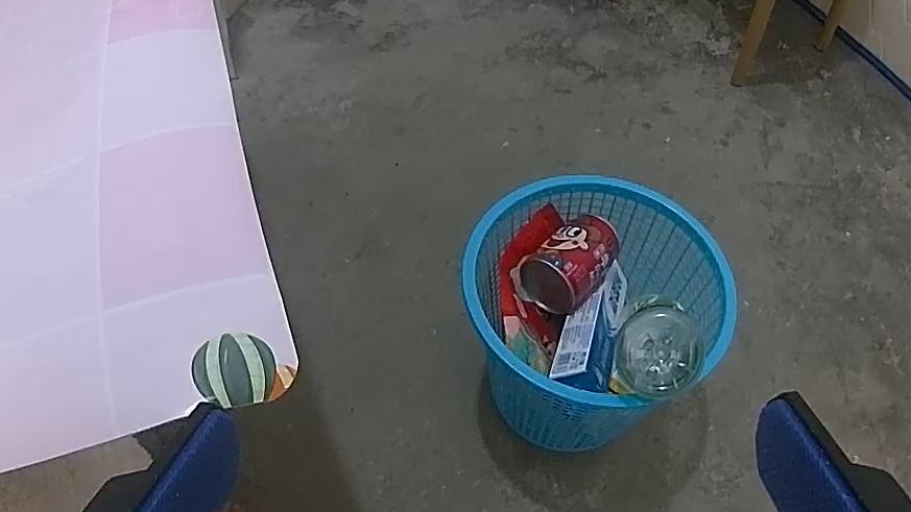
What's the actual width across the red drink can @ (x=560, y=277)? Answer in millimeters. 68
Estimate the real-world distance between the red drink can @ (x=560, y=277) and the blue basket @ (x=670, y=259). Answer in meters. 0.131
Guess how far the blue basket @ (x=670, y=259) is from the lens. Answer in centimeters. 64.8
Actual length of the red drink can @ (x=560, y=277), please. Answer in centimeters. 11.0
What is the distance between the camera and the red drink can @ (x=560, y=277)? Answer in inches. 23.6
